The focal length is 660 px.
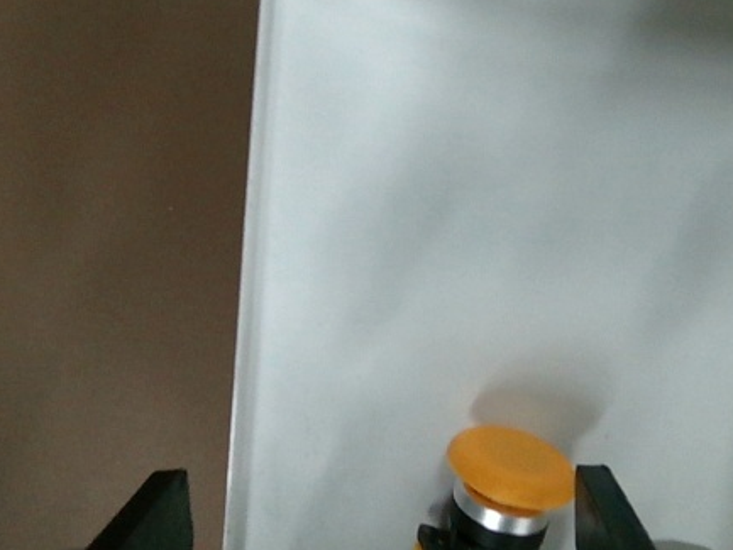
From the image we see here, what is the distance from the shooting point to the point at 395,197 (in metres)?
0.256

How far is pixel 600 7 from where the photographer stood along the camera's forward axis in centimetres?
20.8

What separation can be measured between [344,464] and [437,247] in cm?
10.4

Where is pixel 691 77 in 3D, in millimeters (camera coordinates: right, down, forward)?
(115, -70, 218)

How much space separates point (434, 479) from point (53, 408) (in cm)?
26.8

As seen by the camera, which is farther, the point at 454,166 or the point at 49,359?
the point at 49,359

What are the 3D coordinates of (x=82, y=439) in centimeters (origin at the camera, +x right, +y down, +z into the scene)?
(-17.8, 10.3, 43.5)

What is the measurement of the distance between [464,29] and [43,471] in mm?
384

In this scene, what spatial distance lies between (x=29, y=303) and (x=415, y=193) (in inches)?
11.07

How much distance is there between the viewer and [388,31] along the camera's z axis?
238 millimetres

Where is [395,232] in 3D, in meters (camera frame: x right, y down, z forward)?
(0.012, -0.017, 0.260)

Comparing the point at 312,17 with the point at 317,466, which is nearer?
the point at 312,17

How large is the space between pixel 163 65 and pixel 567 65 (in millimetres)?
249

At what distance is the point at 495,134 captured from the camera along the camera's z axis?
242 millimetres

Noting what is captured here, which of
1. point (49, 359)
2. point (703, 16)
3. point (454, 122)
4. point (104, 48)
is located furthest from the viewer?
point (49, 359)

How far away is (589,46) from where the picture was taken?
22.2 cm

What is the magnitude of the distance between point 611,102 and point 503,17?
0.162 ft

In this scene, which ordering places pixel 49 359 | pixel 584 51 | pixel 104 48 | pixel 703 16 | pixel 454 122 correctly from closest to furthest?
pixel 703 16 → pixel 584 51 → pixel 454 122 → pixel 104 48 → pixel 49 359

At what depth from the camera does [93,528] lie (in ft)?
1.468

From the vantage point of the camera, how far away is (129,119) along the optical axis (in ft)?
1.281

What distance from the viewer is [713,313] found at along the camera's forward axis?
0.773ft

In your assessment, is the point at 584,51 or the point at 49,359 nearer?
the point at 584,51

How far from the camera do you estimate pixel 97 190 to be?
40.5 cm
